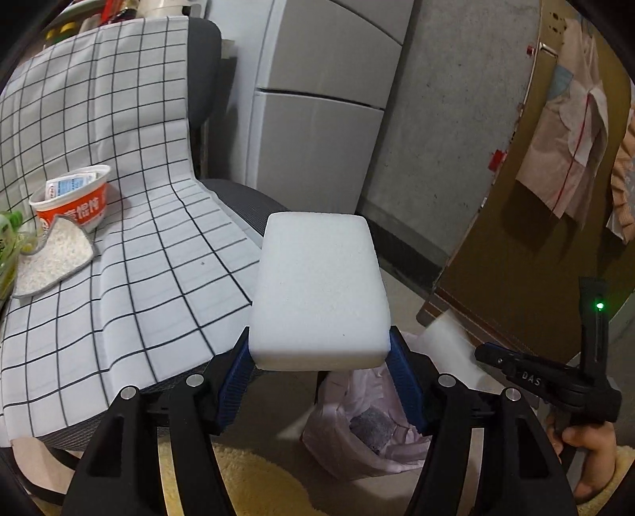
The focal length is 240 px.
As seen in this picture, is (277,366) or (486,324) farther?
(486,324)

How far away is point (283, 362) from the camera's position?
105 millimetres

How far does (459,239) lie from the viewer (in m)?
0.806

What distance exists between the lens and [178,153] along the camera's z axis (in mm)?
339

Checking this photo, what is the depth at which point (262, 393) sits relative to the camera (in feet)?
1.858

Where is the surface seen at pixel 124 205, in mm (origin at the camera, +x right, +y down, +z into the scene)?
(-311, -104, 288)

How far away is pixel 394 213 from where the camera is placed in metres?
0.949

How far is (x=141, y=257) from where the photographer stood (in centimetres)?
20.6

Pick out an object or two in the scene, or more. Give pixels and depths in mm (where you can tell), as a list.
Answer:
- white foam block (320,291): 123 mm
- orange-and-white instant-noodle cup (76,196)
- checked cloth (131,246): 214 mm
- pale pink bag (357,429): 318 mm

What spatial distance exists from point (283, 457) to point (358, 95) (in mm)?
964

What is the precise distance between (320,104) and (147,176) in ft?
1.363

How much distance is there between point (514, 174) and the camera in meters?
0.517

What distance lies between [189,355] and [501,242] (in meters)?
0.864

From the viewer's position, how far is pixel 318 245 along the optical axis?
0.146 meters

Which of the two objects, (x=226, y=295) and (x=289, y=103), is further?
(x=289, y=103)

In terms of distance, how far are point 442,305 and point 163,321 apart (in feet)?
3.233

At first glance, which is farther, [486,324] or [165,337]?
[486,324]

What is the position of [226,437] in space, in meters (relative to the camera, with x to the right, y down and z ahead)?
(-0.223, 0.402, 0.456)
